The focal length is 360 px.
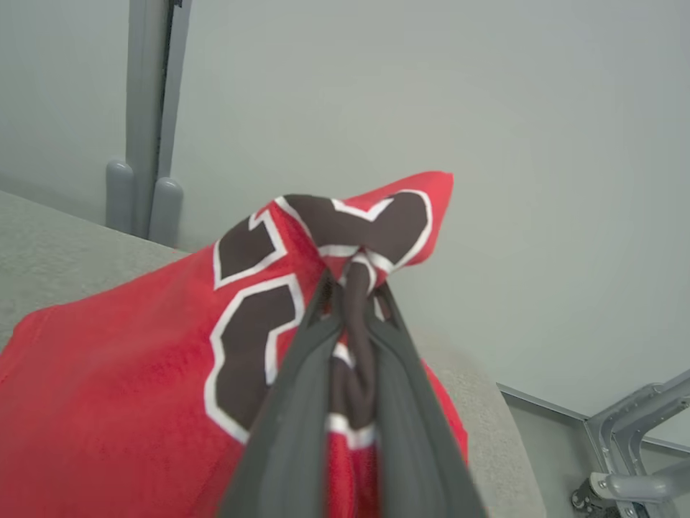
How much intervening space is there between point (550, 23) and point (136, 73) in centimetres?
49.5

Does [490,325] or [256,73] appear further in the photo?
[490,325]

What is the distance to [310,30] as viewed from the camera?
396mm

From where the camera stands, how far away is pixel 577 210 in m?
0.503

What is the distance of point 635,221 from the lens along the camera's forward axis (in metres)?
0.503

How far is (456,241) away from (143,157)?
48.7cm

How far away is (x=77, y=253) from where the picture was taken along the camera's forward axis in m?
0.252

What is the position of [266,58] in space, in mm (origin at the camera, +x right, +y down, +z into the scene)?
(-94, -241, 419)

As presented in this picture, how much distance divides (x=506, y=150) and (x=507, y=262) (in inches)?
7.75

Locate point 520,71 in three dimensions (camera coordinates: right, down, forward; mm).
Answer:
(207, -221, 401)

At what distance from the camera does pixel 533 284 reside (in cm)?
59.7

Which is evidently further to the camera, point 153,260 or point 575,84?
point 575,84

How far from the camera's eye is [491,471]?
25.1 centimetres

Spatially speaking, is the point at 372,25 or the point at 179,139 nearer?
the point at 372,25

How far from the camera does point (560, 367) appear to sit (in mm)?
727

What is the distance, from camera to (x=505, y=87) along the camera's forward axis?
41.3 centimetres

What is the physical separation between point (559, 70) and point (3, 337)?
21.65 inches

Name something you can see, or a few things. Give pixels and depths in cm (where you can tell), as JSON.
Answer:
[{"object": "red jersey", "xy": [114, 389]}, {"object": "wall", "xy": [545, 144], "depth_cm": 45.1}]
